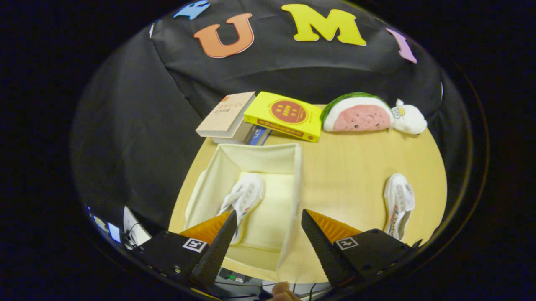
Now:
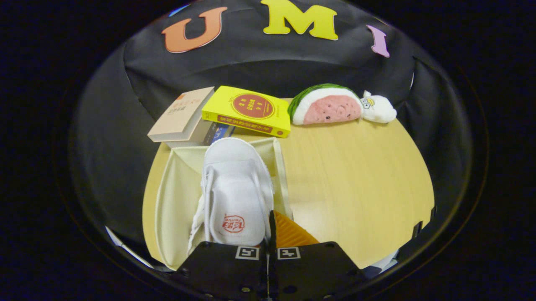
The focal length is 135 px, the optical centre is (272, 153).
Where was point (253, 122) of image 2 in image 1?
[288, 127]
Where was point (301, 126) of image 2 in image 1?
[331, 133]
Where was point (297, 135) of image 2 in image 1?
[326, 140]
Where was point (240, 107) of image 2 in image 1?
[277, 113]
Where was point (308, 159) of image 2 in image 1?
[332, 164]
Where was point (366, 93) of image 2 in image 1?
[398, 101]
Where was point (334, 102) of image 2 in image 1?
[362, 112]
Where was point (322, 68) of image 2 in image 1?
[356, 75]
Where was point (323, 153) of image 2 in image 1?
[347, 160]
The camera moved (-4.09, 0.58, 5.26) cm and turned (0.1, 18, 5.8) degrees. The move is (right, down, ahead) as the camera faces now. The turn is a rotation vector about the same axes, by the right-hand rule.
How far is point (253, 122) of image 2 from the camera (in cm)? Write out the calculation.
Same point in image 1: (288, 127)
Lens distortion: small
With the camera's turn undone = (288, 127) rotated by (-0.1, -18, -5.8) degrees = (242, 128)
Disparity in x = 242 - 253 = -11 px
Pixels from centre = 242 - 272 = -30 px
Depth = (focal length * move right - pixels from centre * move ahead) / disparity = (135 * (-4.09) - (-30) * 5.26) / (-11) = (-552.15 - (-157.8)) / (-11) = -394.35 / (-11) = 35.9 cm
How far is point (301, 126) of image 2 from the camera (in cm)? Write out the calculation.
Same point in image 1: (331, 133)
Lens distortion: too large to triangulate
Depth by eye ≈ 45.1 cm
